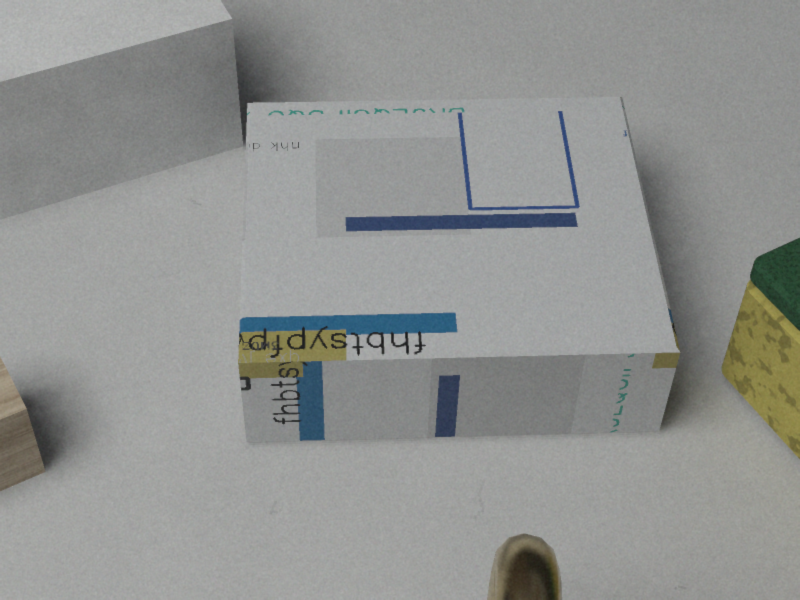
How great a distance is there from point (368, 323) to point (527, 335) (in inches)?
1.30

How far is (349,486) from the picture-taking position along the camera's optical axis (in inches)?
11.87

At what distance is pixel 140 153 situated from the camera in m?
0.36

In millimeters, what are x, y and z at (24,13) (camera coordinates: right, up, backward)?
(-90, 69, -339)

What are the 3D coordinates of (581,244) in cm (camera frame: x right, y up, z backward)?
(4.0, 1.2, -30.9)

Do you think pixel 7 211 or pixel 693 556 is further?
pixel 7 211

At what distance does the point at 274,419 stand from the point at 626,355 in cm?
7.6

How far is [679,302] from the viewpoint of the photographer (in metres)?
0.34

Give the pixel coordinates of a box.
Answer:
(449,272)

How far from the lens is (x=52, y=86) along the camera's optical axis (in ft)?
1.08

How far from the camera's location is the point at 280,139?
329mm

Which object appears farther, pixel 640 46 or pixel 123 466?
pixel 640 46

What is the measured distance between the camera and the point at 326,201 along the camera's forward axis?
31.6cm

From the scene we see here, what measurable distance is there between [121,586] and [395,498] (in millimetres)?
59

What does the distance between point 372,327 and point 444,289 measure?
0.02 metres

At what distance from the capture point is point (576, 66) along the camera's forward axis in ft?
1.29

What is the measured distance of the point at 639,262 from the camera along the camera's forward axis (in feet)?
1.00

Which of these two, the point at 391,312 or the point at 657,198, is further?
the point at 657,198
